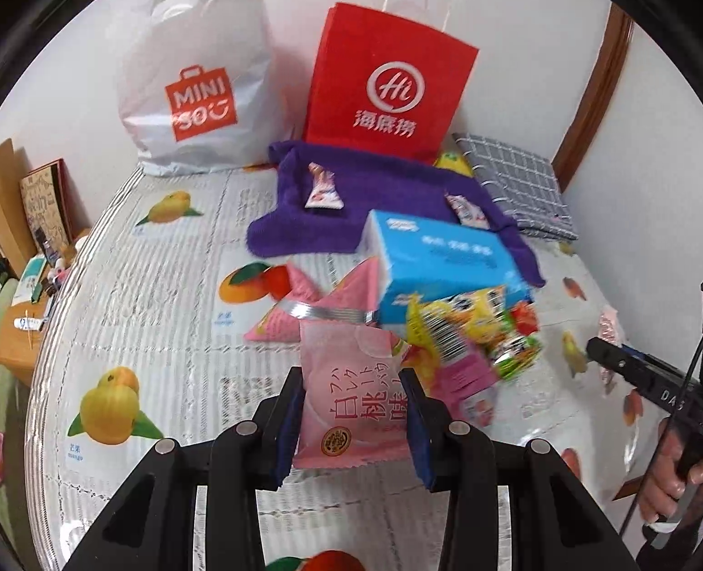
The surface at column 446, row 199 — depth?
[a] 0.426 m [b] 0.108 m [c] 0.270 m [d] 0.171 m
[a] 0.426 m
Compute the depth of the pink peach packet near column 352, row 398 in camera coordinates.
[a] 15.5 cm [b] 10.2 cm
[b] 10.2 cm
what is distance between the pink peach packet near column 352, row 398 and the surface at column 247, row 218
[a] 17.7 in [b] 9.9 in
[b] 9.9 in
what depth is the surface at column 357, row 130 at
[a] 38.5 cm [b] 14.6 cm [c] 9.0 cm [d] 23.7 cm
[a] 38.5 cm
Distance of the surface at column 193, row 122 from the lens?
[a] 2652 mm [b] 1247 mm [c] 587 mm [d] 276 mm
[d] 276 mm
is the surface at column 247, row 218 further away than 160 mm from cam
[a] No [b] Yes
[b] Yes
